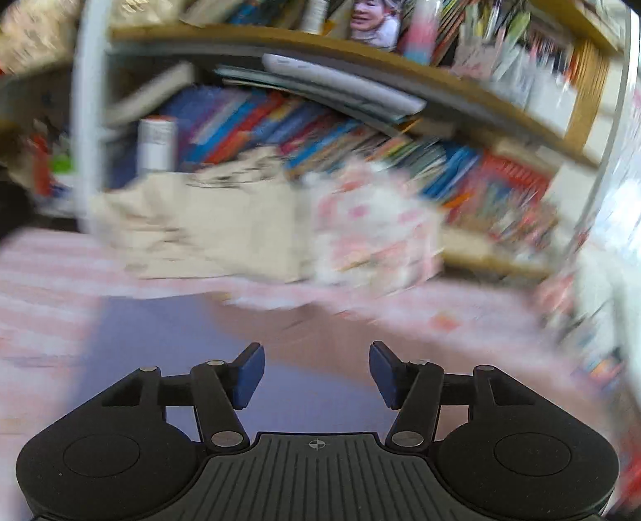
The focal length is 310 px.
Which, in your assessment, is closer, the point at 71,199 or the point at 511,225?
the point at 71,199

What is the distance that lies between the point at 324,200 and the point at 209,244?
161 mm

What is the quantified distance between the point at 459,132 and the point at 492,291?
285mm

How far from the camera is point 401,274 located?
44.2 centimetres

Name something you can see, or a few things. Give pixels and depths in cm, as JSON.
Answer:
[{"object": "sweater", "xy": [161, 345], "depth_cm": 24.6}]

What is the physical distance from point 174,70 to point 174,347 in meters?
0.390

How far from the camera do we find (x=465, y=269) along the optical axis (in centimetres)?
50.7

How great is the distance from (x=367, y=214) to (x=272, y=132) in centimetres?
20.7

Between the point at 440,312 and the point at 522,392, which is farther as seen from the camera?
the point at 440,312

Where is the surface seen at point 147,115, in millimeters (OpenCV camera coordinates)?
(-278, -237, 401)

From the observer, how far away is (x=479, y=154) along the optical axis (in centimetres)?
48.5

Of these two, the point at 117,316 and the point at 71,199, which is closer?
the point at 117,316

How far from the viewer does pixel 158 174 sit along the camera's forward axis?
0.376 m

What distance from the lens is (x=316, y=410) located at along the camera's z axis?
222 millimetres

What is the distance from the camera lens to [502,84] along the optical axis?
34.8cm

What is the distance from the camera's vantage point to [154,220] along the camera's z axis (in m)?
0.374

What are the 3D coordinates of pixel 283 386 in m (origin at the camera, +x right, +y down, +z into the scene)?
(-0.030, 0.102, 0.235)

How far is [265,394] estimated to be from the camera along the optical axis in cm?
22.6
